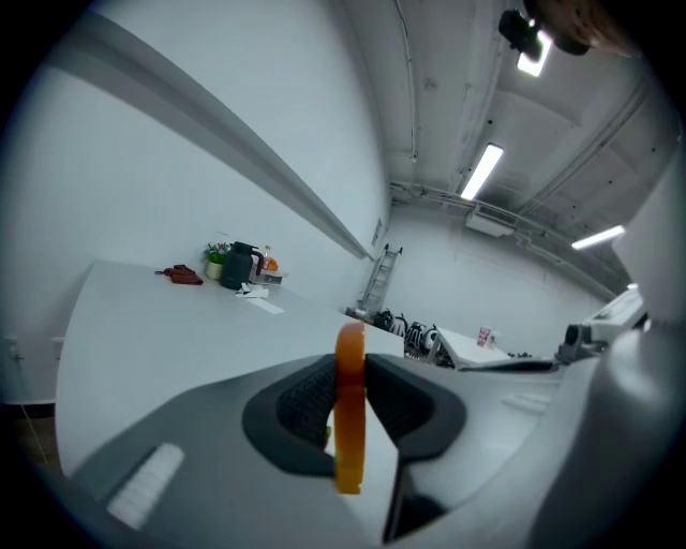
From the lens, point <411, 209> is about 144.1 in away.
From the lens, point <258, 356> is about 12.1 in away.
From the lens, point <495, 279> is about 114.9 in away.
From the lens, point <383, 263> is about 144.8 in away.
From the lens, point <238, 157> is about 25.2 in away.
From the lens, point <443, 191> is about 100.0 in away.
